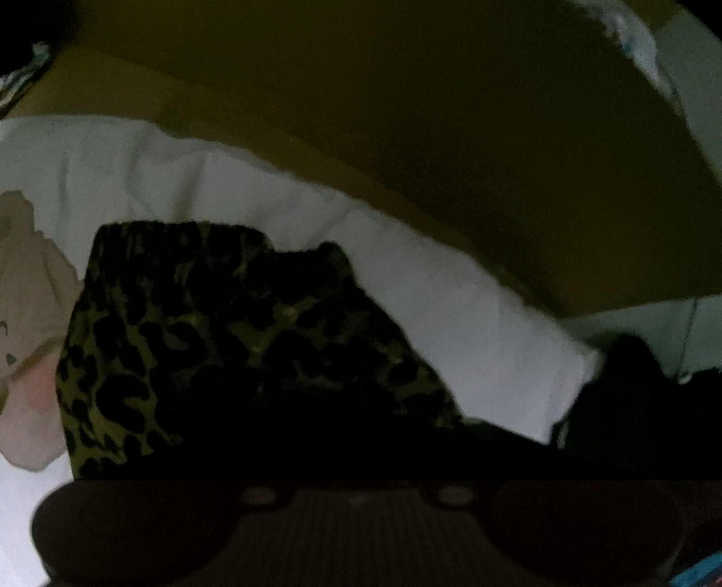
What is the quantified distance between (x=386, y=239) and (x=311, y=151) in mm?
90

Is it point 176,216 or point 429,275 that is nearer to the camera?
point 176,216

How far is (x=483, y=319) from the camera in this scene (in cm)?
23.6

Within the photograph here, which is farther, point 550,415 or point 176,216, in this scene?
point 550,415

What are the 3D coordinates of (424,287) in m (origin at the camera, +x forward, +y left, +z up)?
(0.232, -0.047, 0.015)

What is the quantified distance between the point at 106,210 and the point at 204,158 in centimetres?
8.0

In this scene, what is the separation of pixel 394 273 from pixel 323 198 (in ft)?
0.238

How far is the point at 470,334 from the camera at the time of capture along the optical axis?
9.13 inches

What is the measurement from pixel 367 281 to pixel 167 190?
15.4 cm

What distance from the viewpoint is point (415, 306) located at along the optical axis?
0.229m

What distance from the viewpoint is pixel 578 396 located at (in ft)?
0.819

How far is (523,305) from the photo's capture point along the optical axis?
250 mm

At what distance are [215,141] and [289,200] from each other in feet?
0.258

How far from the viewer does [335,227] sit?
22.5 cm

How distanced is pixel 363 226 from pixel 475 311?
10.2 centimetres

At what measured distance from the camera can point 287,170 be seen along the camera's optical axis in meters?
0.221

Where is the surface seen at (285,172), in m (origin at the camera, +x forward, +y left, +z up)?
(0.220, 0.051, 0.096)

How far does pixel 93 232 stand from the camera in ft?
0.558

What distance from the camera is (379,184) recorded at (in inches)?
9.61

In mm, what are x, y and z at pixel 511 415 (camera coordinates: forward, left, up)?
(228, -116, -81)
